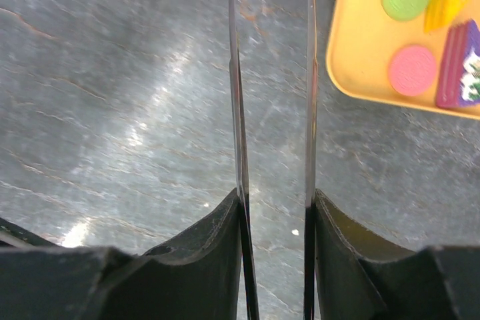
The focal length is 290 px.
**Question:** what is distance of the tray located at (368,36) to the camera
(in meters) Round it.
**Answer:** about 0.26 m

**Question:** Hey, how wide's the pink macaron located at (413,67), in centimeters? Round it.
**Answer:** about 5 cm

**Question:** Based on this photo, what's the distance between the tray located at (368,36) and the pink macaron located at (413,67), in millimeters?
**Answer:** about 50 mm

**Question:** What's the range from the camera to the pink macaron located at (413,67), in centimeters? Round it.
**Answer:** about 26 cm

